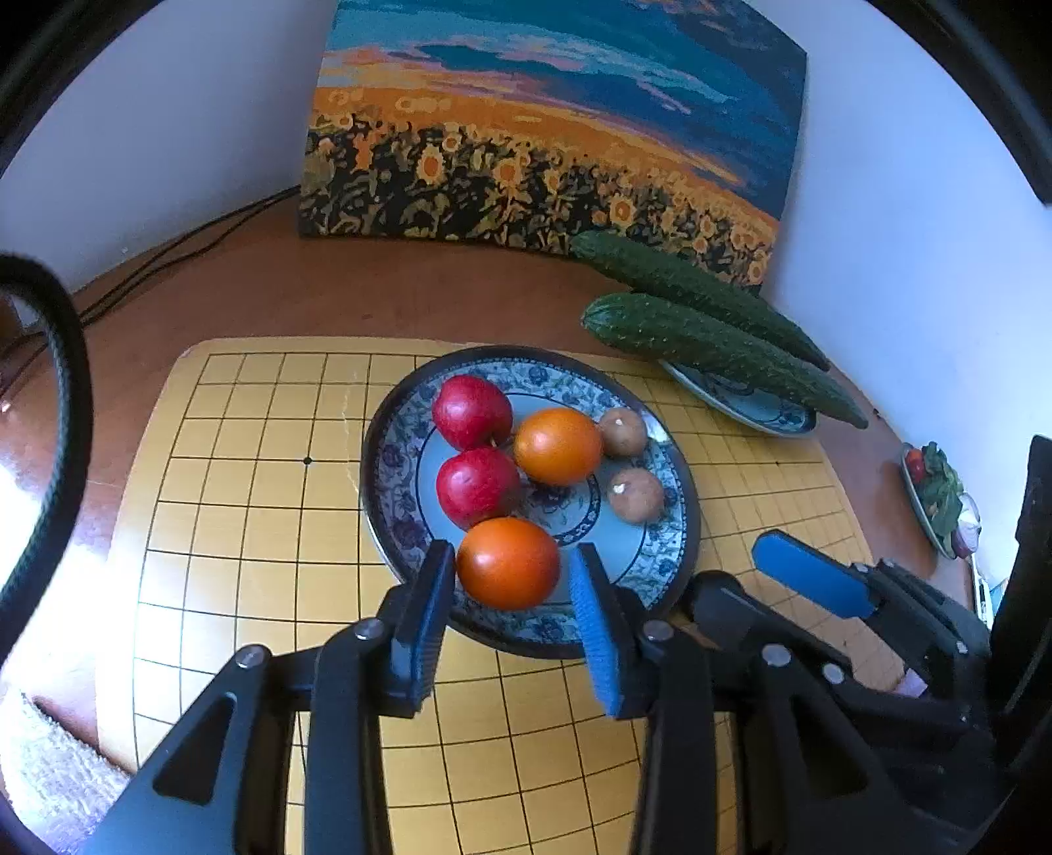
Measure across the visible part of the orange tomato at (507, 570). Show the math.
Actual size ~ 2.9 cm
Endpoints: (507, 517), (507, 611)
Size in the image = 611 - 517 = 94 px
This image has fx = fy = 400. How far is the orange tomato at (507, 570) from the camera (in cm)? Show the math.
Depth = focal length * actual size / size in the image = 400 * 2.9 / 94 = 12.3 cm
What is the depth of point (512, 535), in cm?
11.7
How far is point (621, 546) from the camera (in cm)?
16.3
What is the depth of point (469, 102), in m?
0.228
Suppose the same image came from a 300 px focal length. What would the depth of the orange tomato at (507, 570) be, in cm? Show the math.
Depth = focal length * actual size / size in the image = 300 * 2.9 / 94 = 9.3 cm
